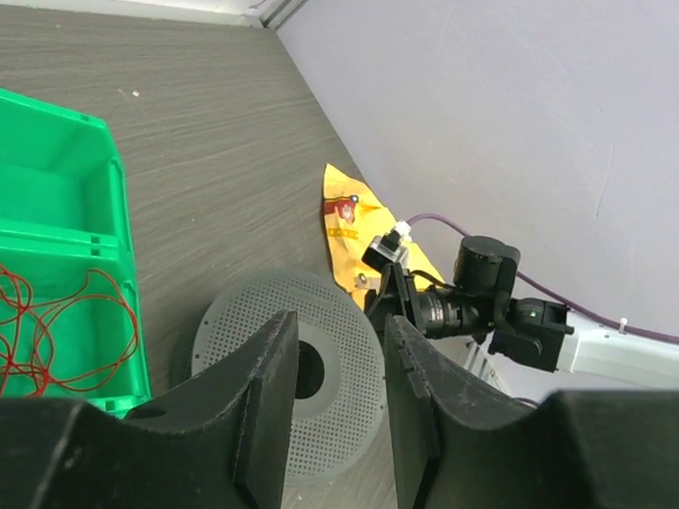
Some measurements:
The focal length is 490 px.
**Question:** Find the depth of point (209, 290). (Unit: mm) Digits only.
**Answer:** 522

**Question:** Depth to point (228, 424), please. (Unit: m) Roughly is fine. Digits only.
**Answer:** 0.07

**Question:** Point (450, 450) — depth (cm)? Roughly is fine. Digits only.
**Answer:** 5

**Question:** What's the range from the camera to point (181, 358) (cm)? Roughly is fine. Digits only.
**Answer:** 46

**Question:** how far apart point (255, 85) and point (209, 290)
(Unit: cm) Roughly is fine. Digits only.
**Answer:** 38

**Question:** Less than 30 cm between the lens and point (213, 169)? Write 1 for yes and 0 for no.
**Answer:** 0

